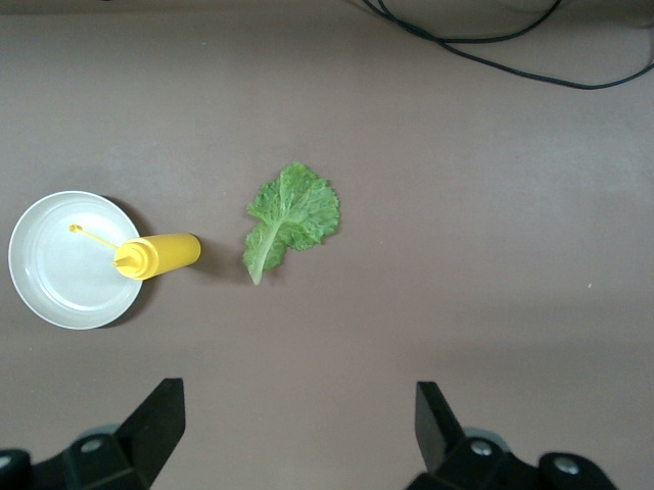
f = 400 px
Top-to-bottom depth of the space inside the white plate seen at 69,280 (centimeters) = 2.0
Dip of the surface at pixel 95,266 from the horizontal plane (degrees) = 0
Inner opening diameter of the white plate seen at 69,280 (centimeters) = 18.0
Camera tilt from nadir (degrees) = 4
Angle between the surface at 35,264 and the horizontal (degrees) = 22
